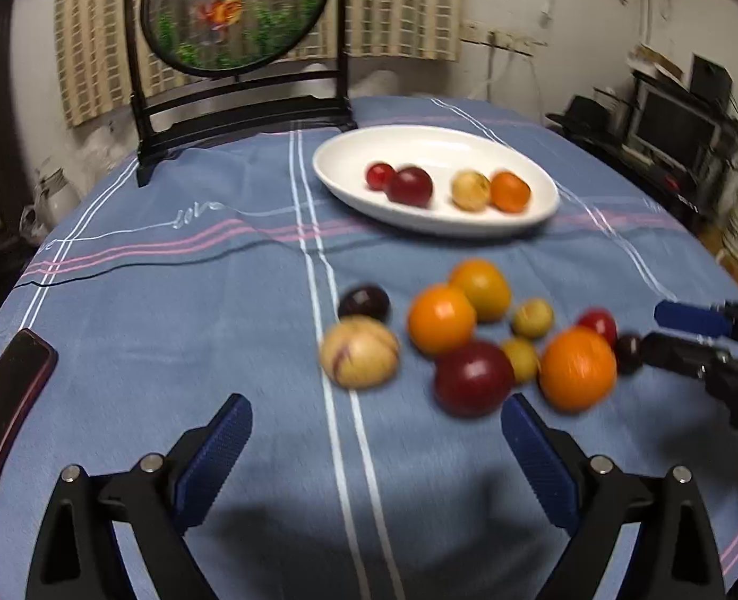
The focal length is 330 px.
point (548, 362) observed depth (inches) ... 5.8
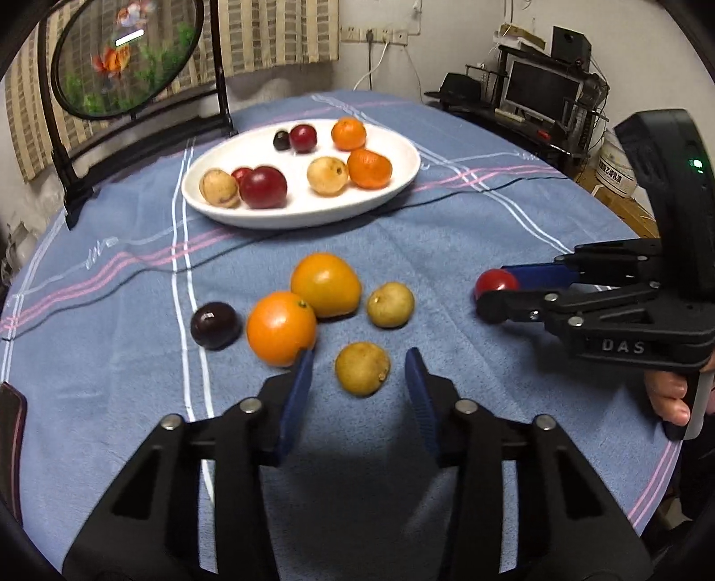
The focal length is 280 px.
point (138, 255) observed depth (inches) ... 7.8
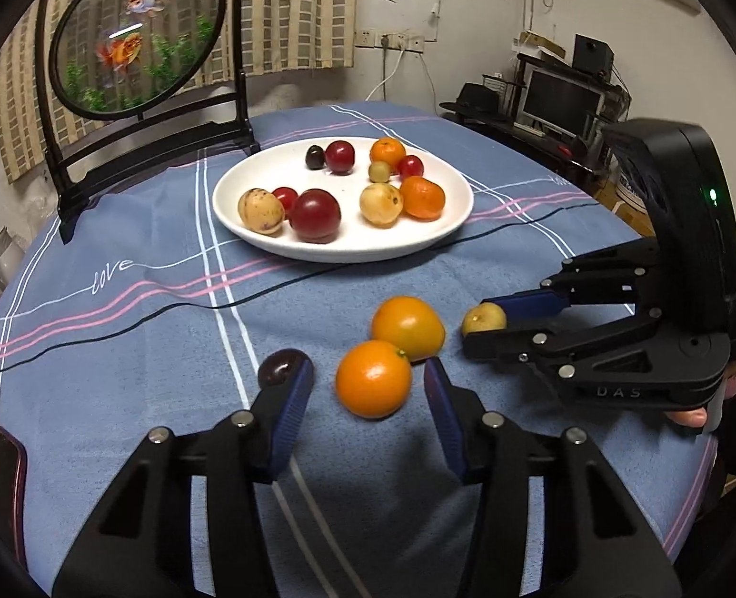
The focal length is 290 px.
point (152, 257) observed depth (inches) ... 8.8
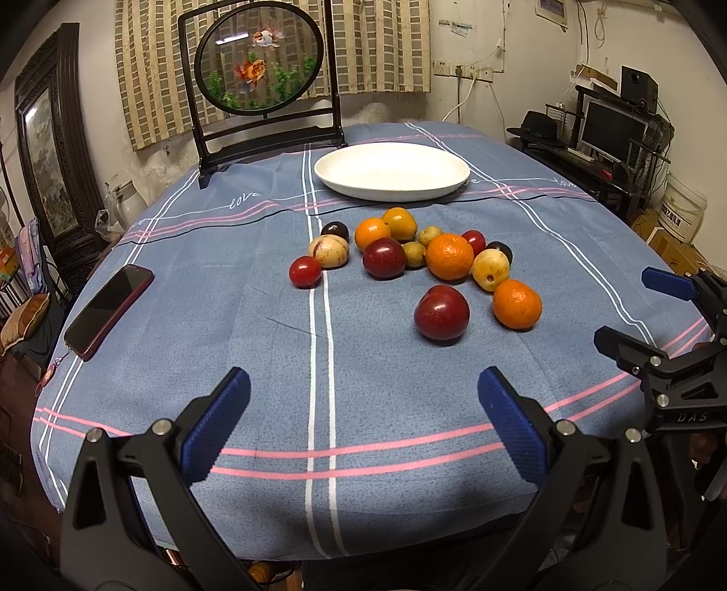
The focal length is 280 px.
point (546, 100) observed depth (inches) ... 42.4
